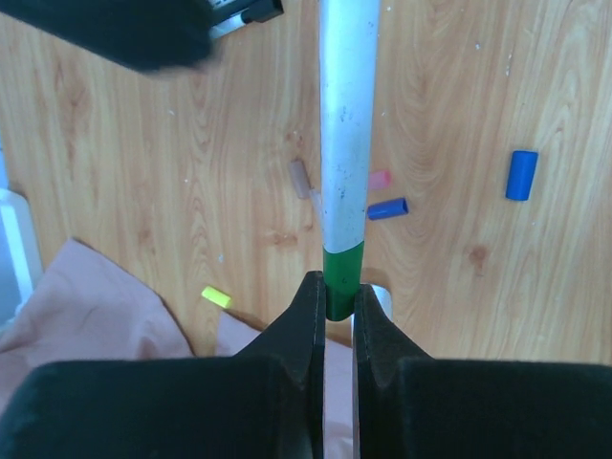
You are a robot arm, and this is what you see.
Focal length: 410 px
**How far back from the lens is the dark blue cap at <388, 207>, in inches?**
12.2

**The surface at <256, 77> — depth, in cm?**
34.6

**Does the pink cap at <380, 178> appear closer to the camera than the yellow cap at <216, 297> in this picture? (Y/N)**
Y.

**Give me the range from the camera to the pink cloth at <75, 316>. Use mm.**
554

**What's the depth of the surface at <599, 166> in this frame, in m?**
0.241

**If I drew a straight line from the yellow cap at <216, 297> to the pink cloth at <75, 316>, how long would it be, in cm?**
24.5

